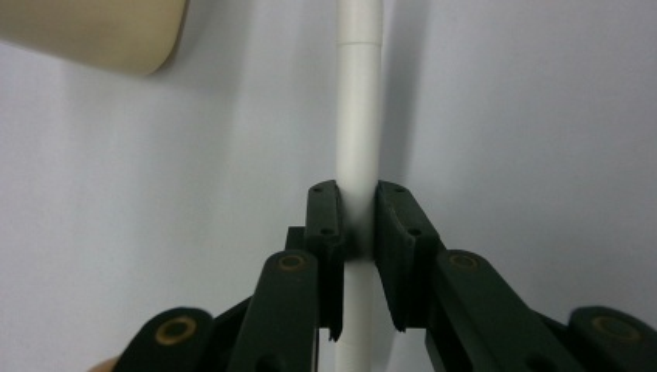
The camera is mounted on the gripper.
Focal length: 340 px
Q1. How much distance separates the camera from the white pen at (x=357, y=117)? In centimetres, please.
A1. Roughly 9.1cm.

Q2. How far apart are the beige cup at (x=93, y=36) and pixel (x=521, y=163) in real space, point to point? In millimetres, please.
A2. approx 155mm

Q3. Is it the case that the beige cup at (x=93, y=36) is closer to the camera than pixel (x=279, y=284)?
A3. No

